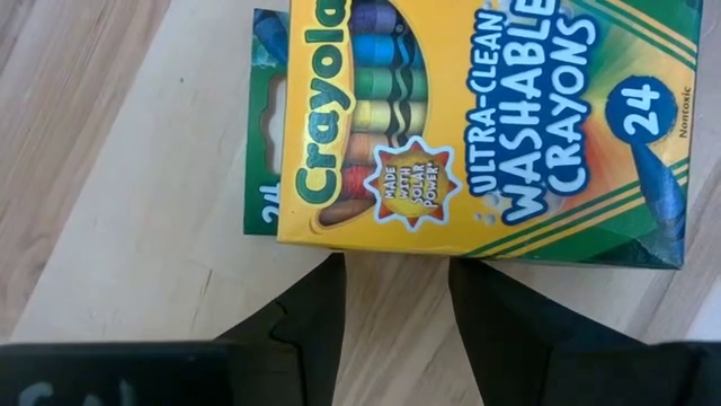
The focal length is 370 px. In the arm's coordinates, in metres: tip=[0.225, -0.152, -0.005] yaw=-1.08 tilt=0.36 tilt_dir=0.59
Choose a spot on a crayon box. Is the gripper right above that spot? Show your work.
Crayon box: pixel (473, 113)
Going straight down, the gripper lands at: (396, 264)
Error right in the image: about 0.015 m
Error up in the image: about 0.039 m
Image right, in the arm's axes = (cos(yaw), sin(yaw)) = (cos(-1.08), sin(-1.08)) = (0.471, -0.882)
Image up, in the arm's axes = (-sin(yaw), cos(yaw)) = (0.882, 0.471)
Move = error right * image right + error up * image up = 0.015 * (0.471, -0.882) + 0.039 * (0.882, 0.471) = (0.041, 0.005) m
Goal = tip + move = (0.225, -0.152) + (0.041, 0.005) = (0.266, -0.147) m
Distance to move = sqrt(0.041^2 + 0.005^2) = 0.041 m
Lined up (within 0.02 m)? 0.041 >= 0.02, so no
